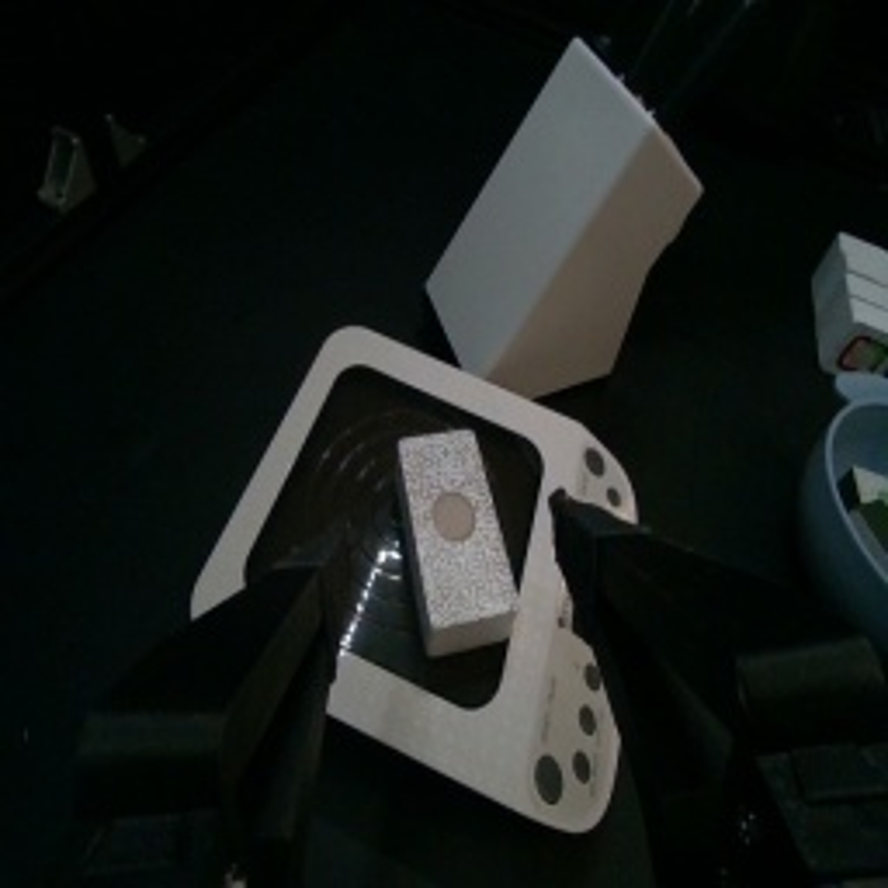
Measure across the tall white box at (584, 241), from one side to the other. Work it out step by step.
Real span ≈ 9.4 cm
Edges: (485, 182), (643, 277)
Span in the image = √((643 - 485)² + (277 - 182)²) = 184 px
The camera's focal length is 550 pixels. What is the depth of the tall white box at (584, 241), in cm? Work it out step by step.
Depth = focal length · real span / span in the image = 550 · 9.4 / 184 = 28.1 cm
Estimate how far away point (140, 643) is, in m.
0.237
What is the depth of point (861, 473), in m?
0.292
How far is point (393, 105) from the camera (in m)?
0.481
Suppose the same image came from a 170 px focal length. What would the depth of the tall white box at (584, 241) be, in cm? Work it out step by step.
Depth = focal length · real span / span in the image = 170 · 9.4 / 184 = 8.7 cm
